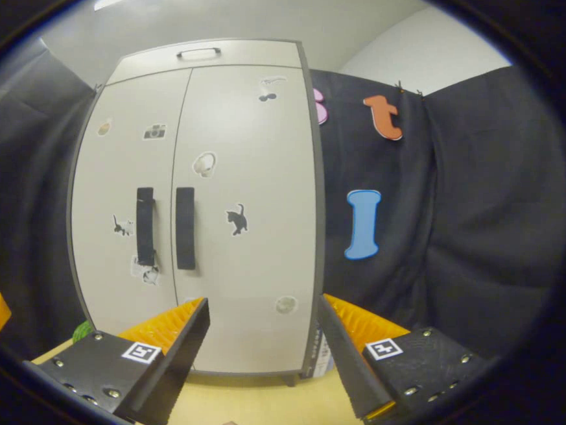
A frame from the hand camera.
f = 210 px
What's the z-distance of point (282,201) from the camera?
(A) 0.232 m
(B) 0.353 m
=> B
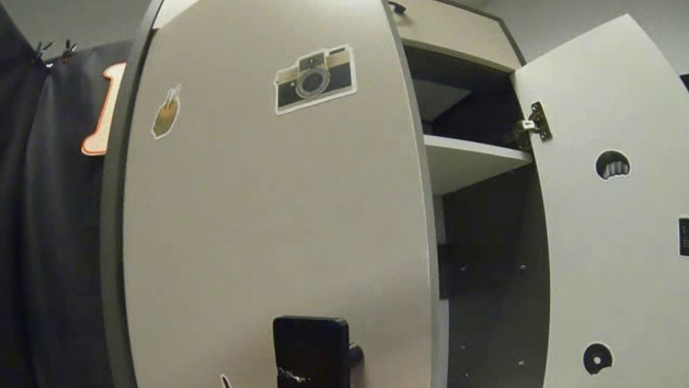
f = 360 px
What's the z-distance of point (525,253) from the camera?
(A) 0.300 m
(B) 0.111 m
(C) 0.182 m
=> B
